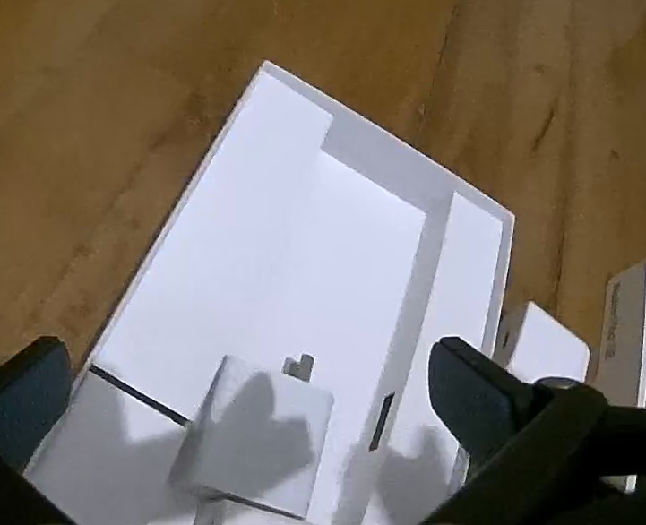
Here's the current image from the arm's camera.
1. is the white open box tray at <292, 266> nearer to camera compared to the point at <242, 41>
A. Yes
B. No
A.
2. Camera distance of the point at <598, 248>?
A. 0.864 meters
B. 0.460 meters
B.
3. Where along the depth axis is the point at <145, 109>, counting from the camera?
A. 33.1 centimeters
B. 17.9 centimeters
A.
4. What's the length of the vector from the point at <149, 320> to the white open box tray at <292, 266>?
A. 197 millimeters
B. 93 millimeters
B.
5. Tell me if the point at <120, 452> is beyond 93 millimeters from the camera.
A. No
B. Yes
B.
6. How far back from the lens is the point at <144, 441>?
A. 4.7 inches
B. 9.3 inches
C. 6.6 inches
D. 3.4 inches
B.
